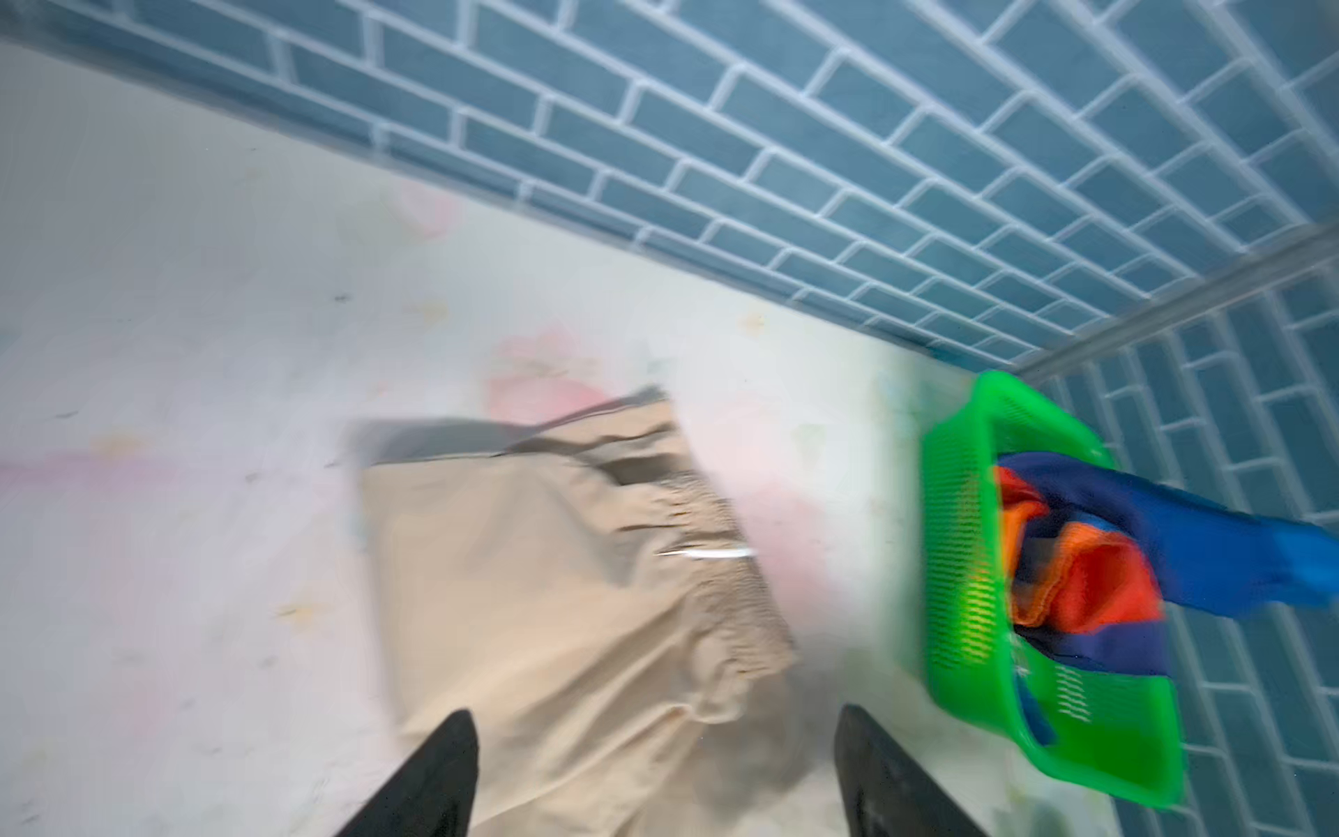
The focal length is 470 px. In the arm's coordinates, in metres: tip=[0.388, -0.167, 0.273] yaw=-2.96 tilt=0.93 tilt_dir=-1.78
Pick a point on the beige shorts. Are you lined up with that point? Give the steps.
Beige shorts: pixel (574, 612)
Spot straight below the gripper: (467, 675)
Error right in the picture ~ 0.069 m
Error up in the picture ~ 0.038 m
Picture right, in the arm's axes = (cos(yaw), sin(yaw)) = (cos(-2.96), sin(-2.96)) = (-0.984, -0.181)
Picture up, in the arm's axes = (-sin(yaw), cos(yaw)) = (0.181, -0.984)
Move = error right * picture right + error up * picture up = 0.069 * (-0.984, -0.181) + 0.038 * (0.181, -0.984) = (-0.061, -0.050) m
Target = tip + move = (0.388, -0.167) + (-0.061, -0.050) = (0.327, -0.217) m
Distance to move = sqrt((-0.061)**2 + (-0.050)**2) = 0.079 m
Lined up (within 0.02 m)? 0.079 >= 0.02, so no
